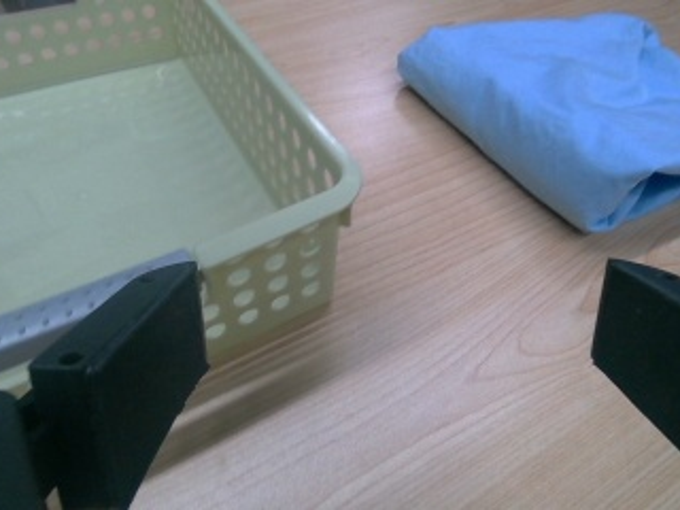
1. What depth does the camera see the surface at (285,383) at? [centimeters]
About 20.6 cm.
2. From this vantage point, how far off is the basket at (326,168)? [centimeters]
Maybe 18.4 cm.
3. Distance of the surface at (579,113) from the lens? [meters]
Estimated at 0.246 m.
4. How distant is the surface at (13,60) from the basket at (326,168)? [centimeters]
27.9 cm or so.
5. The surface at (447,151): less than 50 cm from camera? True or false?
True
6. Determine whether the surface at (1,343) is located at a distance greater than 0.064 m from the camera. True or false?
True
